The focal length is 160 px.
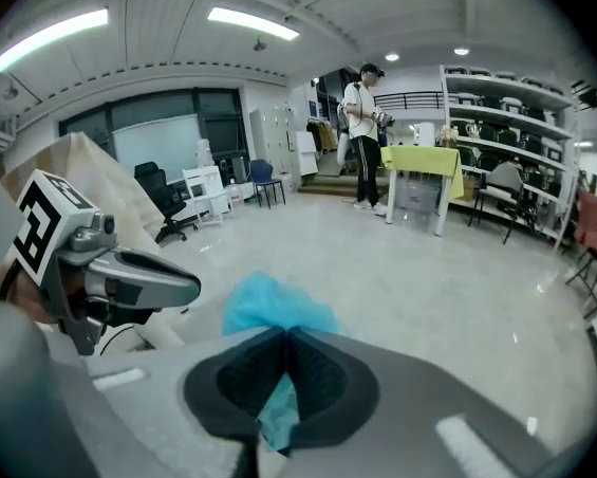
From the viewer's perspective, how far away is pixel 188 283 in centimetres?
13.7

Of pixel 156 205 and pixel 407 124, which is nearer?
pixel 156 205

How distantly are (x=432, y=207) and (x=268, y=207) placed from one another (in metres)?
2.515

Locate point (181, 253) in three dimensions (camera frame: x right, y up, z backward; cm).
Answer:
(-126.6, -14.4, -146.2)

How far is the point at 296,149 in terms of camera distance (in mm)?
3462

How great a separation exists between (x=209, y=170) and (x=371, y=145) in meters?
2.431

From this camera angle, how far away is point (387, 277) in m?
0.888

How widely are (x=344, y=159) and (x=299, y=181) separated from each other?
1.875 meters

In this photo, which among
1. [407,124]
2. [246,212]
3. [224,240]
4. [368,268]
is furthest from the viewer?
[407,124]

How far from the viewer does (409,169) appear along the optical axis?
1.223 m

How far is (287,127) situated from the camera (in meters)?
3.133

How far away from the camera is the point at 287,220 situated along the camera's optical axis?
6.500 ft

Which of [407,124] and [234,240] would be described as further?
[407,124]

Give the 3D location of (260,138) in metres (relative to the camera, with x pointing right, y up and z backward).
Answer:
(-0.749, 2.072, -2.903)

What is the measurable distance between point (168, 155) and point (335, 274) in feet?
11.500

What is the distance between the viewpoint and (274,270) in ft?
3.531

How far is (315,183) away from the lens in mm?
3789

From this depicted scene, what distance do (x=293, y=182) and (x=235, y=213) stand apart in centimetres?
161.1

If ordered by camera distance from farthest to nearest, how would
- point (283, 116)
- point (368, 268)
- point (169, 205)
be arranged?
point (283, 116), point (169, 205), point (368, 268)

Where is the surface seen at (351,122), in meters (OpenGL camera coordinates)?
(0.627, 1.362, -1.597)

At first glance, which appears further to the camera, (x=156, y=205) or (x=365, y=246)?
(x=156, y=205)

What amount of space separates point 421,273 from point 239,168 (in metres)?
4.040

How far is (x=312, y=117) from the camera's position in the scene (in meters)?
4.091
